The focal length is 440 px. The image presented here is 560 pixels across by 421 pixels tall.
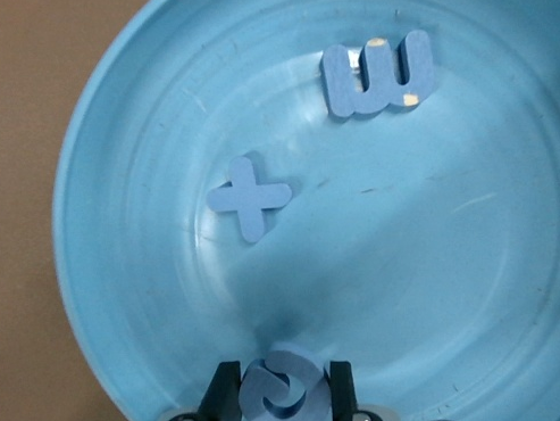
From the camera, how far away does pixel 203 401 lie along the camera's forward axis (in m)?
0.131

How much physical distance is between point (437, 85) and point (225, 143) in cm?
7.7

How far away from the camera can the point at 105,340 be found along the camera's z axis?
0.153 metres

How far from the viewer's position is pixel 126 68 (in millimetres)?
139

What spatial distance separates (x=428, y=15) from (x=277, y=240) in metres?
0.093

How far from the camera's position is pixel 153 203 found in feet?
0.522

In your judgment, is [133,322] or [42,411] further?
[42,411]

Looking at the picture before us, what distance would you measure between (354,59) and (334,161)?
3.5 centimetres

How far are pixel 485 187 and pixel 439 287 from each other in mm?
41

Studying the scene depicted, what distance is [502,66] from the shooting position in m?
0.147

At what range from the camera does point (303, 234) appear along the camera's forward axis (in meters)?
0.162

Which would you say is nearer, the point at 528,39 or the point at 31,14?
the point at 528,39

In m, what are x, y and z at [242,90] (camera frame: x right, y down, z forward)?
(-0.013, -0.041, 0.154)

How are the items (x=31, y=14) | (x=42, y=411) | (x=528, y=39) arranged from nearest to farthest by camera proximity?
(x=528, y=39)
(x=31, y=14)
(x=42, y=411)

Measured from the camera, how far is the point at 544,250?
15.6cm

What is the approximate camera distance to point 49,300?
175 mm

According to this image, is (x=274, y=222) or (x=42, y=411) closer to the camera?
(x=274, y=222)

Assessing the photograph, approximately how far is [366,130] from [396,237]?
4.1cm

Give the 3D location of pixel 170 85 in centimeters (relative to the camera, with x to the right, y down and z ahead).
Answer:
(-3.6, -4.1, 15.1)

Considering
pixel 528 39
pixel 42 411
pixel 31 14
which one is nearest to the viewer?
pixel 528 39

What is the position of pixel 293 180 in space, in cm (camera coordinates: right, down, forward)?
(0.5, -1.1, 15.9)

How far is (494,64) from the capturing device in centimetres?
14.7

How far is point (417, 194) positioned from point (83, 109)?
113mm
